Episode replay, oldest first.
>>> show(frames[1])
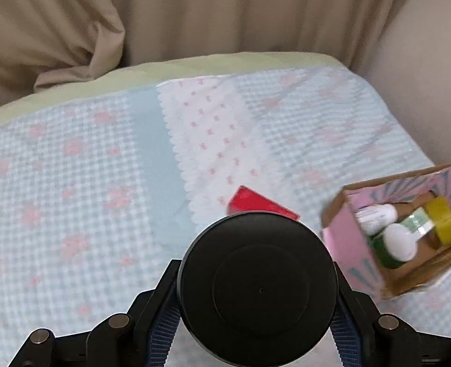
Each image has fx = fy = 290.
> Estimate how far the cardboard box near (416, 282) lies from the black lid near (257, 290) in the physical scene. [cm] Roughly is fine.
37 centimeters
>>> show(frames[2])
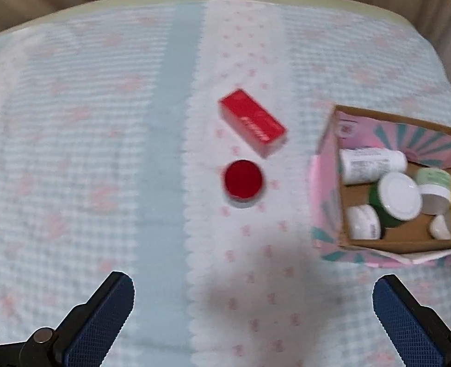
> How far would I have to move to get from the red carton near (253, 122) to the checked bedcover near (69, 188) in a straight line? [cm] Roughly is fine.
29 centimeters
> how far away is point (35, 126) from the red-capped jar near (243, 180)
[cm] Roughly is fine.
39 centimeters
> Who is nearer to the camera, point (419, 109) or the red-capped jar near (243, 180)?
the red-capped jar near (243, 180)
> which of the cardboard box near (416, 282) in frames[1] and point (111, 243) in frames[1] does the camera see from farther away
point (111, 243) in frames[1]
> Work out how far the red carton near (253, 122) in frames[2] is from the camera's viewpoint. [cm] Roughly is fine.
38 centimeters
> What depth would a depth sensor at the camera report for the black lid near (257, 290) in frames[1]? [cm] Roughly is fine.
8 centimeters
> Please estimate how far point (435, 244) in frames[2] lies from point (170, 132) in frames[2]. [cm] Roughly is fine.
38 centimeters
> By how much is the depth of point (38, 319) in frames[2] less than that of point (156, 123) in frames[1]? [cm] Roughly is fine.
24 centimeters
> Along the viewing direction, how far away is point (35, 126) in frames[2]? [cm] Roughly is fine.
43 centimeters
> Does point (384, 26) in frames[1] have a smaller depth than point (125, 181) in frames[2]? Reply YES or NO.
NO
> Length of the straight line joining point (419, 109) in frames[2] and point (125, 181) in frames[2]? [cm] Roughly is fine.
53 centimeters
